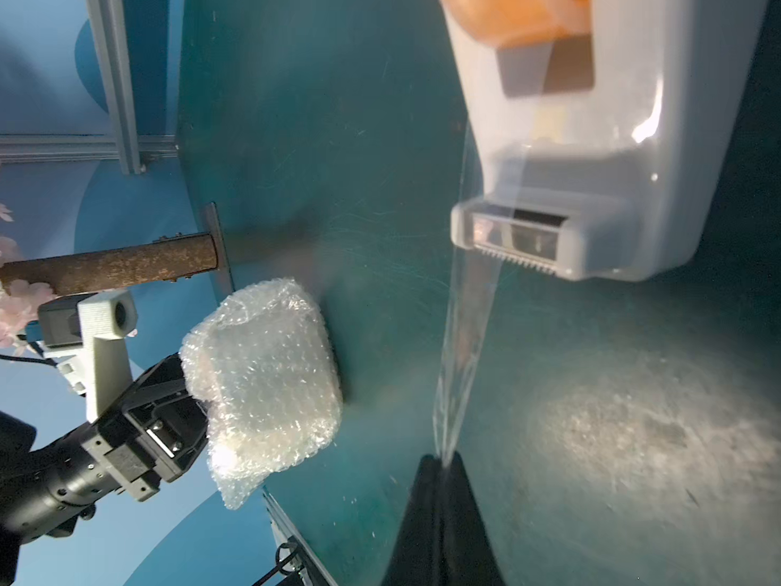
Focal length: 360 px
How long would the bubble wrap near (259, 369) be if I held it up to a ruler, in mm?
122 mm
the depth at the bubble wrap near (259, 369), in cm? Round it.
25 cm
